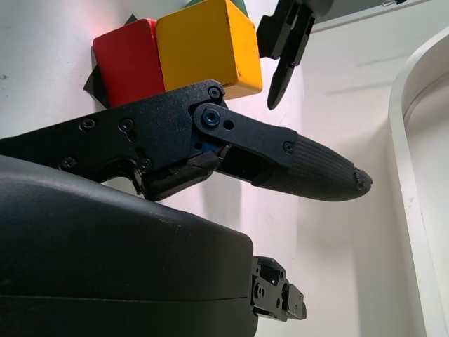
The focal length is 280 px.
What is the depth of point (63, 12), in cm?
16.0
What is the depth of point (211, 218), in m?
0.29
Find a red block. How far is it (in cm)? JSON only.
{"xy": [127, 55], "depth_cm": 16.8}
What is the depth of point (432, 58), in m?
0.71
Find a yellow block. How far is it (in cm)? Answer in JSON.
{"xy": [208, 38], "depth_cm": 14.9}
